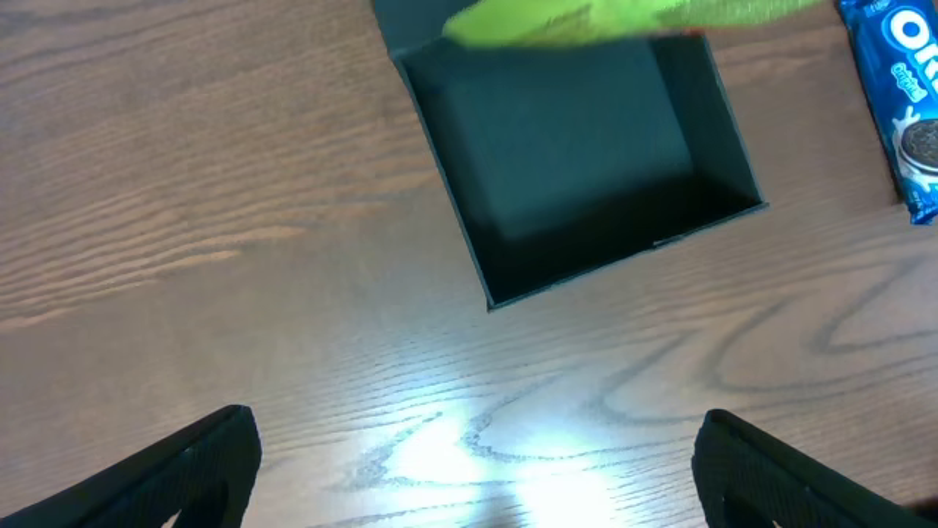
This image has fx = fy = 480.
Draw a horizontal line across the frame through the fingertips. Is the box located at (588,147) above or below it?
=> The box located at (588,147) appears above the fingertips in the frame.
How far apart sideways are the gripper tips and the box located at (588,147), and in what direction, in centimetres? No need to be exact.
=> 10 cm right or so.
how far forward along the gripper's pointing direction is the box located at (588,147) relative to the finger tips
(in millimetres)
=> Looks like 323 mm.
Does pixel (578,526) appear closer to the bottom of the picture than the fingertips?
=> Yes.
